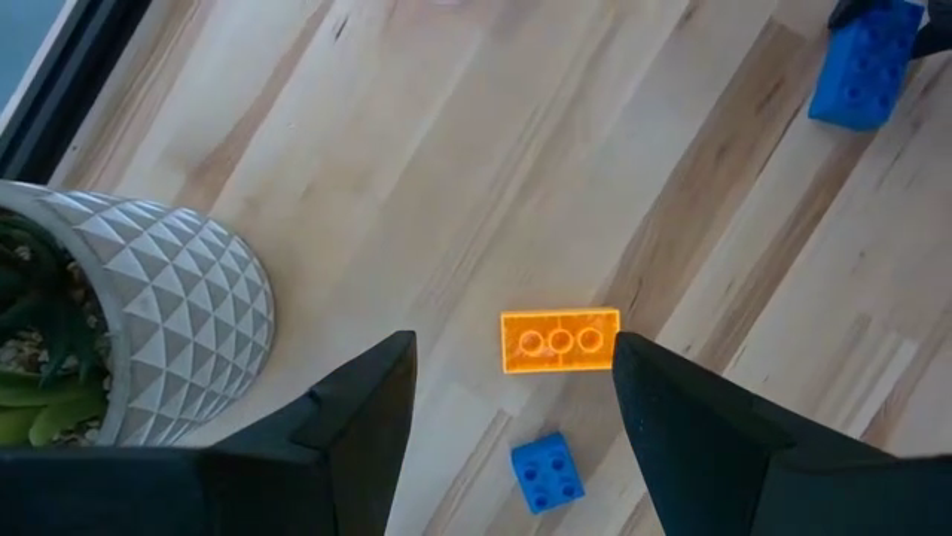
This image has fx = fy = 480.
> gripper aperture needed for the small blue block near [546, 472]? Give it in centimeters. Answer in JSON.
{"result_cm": 3.2}
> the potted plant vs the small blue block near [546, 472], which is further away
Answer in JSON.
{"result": "small blue block"}
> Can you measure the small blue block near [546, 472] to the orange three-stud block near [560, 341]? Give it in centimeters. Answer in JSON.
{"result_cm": 7.3}
